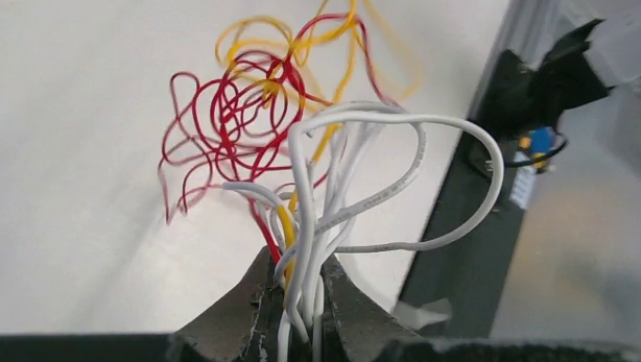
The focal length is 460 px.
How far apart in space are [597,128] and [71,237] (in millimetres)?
724

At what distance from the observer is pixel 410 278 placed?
48.1 cm

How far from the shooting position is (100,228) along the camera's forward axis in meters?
0.35

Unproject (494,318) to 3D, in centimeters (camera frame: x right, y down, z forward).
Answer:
(20.3, 16.1, 52.5)

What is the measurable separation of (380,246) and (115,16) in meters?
0.32

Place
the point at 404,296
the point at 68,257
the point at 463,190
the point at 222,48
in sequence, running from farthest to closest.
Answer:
1. the point at 463,190
2. the point at 404,296
3. the point at 222,48
4. the point at 68,257

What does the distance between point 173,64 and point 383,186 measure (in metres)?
0.24

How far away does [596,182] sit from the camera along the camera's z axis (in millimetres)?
672

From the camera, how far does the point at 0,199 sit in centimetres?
32.5

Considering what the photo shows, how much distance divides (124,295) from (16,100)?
17.3 cm

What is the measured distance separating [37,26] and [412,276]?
417 millimetres

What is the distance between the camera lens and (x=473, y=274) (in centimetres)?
52.3

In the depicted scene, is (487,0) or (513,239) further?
(487,0)

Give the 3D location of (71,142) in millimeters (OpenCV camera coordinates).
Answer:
(-199, -31, 357)

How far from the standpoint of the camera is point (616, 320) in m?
0.63

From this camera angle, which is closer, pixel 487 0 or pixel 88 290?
pixel 88 290

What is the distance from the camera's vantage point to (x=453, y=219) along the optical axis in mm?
527

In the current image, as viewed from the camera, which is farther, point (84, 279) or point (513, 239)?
point (513, 239)

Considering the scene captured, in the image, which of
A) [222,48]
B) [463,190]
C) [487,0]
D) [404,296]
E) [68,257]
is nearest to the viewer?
[68,257]

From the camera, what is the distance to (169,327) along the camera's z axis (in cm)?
36.0

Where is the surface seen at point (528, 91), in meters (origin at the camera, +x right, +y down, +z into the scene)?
(0.243, -0.104, 0.538)

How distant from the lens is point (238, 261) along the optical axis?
1.307 ft

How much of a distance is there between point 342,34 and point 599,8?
508 mm
